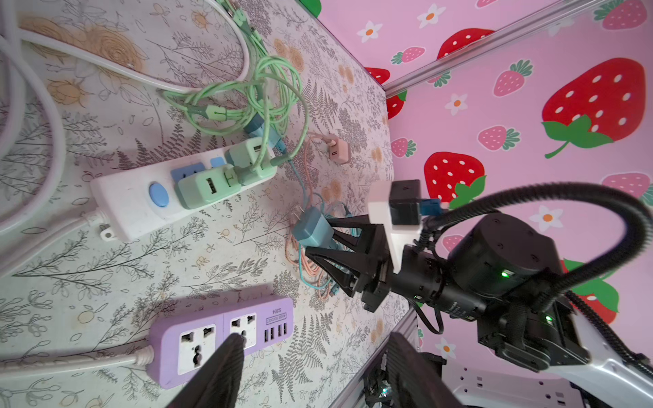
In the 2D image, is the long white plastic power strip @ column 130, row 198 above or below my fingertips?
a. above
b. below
a.

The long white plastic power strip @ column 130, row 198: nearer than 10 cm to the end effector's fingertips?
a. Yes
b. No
b.

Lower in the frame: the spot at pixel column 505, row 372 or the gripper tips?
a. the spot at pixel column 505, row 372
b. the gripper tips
a.

